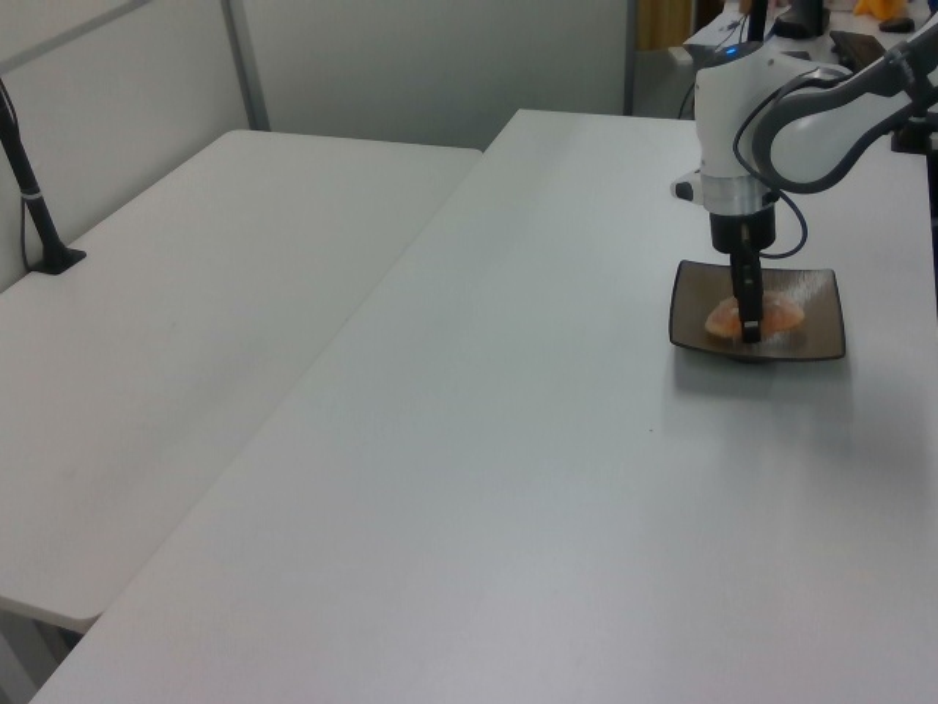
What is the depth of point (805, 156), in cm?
88.9
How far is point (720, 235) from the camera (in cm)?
107.9
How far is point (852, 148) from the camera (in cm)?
88.0
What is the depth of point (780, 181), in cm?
92.3
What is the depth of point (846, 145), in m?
0.878
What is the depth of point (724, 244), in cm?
107.9
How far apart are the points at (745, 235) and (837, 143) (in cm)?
19.7
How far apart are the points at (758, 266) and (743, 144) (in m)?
0.167
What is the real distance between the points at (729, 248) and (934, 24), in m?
0.330
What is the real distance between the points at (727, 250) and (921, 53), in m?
0.315
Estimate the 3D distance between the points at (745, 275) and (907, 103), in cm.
28.0
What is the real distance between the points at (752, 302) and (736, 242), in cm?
7.5
